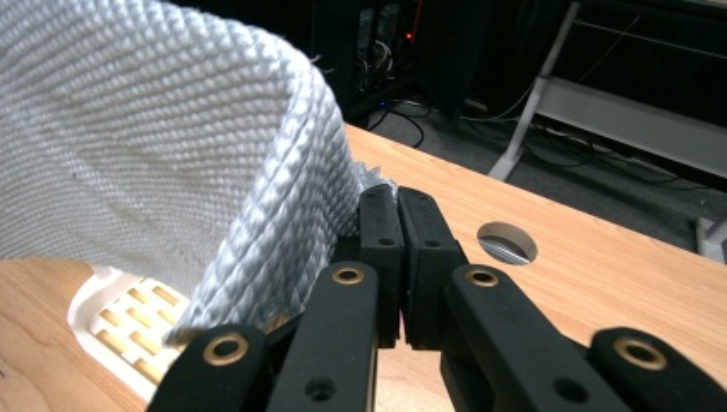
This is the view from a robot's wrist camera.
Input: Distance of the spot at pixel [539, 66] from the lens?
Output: about 1.655 metres
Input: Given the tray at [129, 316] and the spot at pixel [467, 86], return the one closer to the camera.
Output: the tray at [129, 316]
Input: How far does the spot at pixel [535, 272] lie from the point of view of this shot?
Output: about 0.289 metres
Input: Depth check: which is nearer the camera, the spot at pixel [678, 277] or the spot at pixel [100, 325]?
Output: the spot at pixel [100, 325]
